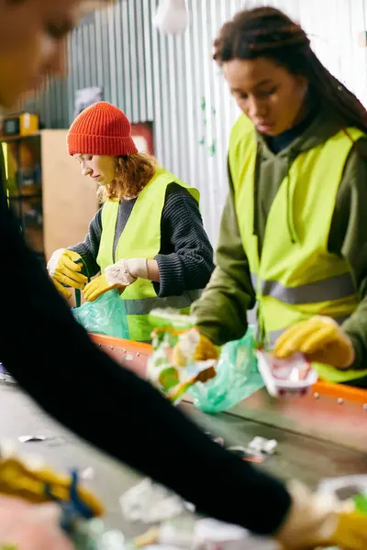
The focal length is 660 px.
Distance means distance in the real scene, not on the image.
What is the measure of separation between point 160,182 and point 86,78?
11.2 ft

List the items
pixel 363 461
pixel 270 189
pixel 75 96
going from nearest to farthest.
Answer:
pixel 363 461 < pixel 270 189 < pixel 75 96

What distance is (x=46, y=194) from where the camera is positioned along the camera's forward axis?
543cm

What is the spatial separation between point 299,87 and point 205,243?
0.72 metres

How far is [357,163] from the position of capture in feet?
4.30

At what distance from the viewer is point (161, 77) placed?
397 cm

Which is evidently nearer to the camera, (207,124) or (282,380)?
(282,380)

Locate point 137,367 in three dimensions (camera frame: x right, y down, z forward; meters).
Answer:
(-0.13, 0.25, 1.81)

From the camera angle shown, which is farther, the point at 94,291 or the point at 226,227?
the point at 94,291

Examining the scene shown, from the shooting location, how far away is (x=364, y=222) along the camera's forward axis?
128cm

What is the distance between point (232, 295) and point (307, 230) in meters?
0.26

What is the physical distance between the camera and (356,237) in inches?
50.5

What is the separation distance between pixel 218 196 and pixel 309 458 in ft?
7.64

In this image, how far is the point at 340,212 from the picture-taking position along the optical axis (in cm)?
132

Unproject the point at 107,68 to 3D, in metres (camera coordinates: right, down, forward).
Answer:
(-0.56, -1.54, 4.93)

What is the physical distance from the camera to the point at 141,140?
147 inches

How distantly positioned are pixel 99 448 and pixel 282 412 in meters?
0.79

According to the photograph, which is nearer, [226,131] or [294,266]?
[294,266]

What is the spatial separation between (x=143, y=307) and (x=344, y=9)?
1.50 metres

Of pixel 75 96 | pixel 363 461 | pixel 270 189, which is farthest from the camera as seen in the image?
pixel 75 96

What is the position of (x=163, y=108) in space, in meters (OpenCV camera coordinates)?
(-0.12, -1.04, 4.13)

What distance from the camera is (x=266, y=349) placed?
142 centimetres

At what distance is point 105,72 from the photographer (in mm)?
4961
